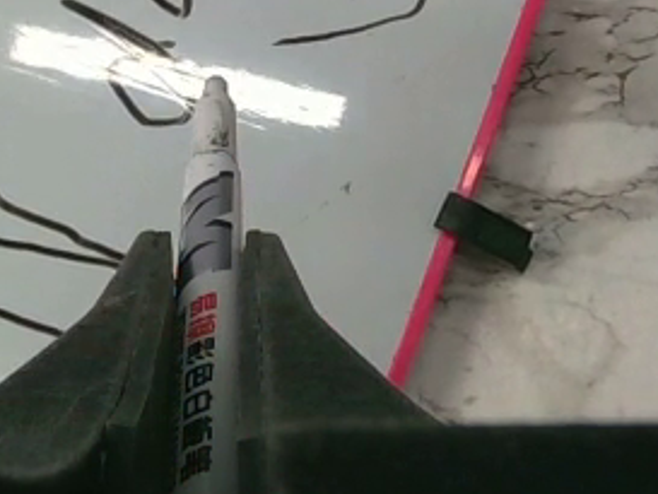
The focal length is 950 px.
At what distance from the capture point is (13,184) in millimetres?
312

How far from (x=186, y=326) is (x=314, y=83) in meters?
0.215

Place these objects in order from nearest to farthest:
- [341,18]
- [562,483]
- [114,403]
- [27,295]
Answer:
[562,483], [114,403], [27,295], [341,18]

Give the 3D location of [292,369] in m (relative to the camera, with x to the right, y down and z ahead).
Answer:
(-0.004, 0.012, 0.092)

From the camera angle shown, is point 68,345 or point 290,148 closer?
point 68,345

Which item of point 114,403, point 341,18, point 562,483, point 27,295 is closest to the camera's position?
point 562,483

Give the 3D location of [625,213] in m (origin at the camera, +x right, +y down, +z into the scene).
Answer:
(0.100, -0.012, 0.329)

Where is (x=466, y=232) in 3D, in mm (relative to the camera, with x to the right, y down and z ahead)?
(45, -5, 317)

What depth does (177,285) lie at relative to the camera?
0.435 ft

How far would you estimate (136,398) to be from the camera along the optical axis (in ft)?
0.290

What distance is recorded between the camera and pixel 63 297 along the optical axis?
11.94 inches

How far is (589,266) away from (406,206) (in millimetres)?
66

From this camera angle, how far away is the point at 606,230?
330mm

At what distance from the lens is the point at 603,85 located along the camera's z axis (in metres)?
0.341

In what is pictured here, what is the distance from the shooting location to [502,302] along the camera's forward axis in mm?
339

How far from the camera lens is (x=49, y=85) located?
32.0cm

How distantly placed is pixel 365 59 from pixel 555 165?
0.078 m

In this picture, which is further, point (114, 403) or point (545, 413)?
point (545, 413)

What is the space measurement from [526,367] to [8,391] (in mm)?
263

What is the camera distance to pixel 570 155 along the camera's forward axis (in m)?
0.340

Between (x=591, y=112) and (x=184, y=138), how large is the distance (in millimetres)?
144

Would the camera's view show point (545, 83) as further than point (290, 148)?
Yes

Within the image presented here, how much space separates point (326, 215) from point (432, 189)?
0.122 feet
